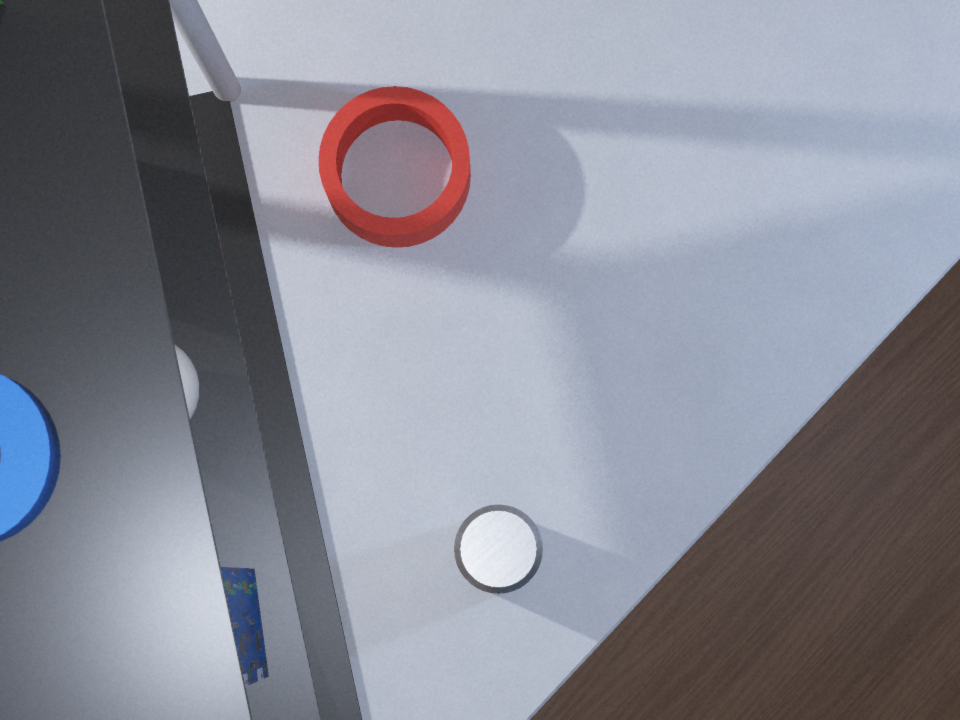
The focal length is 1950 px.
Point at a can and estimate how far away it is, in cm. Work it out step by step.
Pixel: (498, 549)
Edge pixels: (467, 517), (529, 579)
Apparent size = √((529 - 467)² + (579 - 517)²) = 88 px
Real size ≈ 5.2 cm
Depth = focal length × real size / apparent size = 1950 × 5.2 / 88 = 115.2 cm
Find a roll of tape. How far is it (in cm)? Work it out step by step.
Pixel: (374, 114)
Edge pixels: (376, 89), (415, 244)
Apparent size = √((415 - 376)² + (244 - 89)²) = 160 px
Real size ≈ 10.4 cm
Depth = focal length × real size / apparent size = 1950 × 10.4 / 160 = 126.8 cm
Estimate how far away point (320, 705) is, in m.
1.27
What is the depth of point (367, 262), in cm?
131.3
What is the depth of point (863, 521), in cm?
190.3
